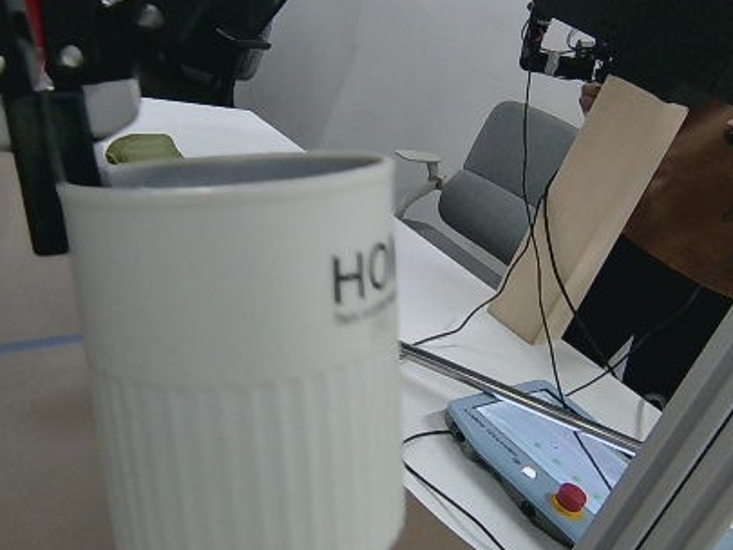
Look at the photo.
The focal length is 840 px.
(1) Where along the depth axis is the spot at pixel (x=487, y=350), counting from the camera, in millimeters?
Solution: It's about 1179 mm away.
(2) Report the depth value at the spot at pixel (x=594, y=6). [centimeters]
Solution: Approximately 115.8 cm.
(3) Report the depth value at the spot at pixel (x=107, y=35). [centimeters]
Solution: Close to 21.8 cm.
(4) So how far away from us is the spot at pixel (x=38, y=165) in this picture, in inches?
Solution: I'd estimate 8.7 in.
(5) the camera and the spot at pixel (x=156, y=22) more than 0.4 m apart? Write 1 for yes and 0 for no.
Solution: 0
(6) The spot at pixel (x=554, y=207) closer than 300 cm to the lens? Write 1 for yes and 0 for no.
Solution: 1
